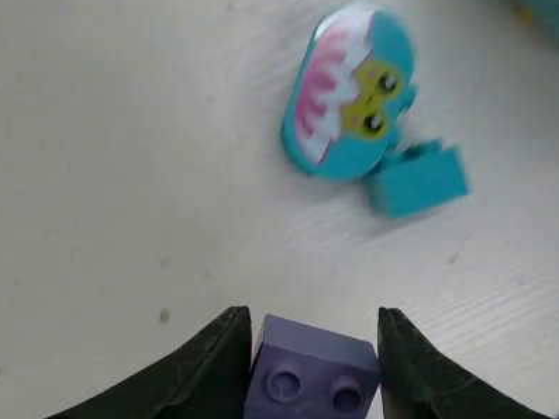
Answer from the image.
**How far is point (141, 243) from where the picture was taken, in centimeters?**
22.8cm.

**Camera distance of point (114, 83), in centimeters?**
22.6cm.

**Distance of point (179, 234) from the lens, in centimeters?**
22.9cm.

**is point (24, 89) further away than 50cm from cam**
No.

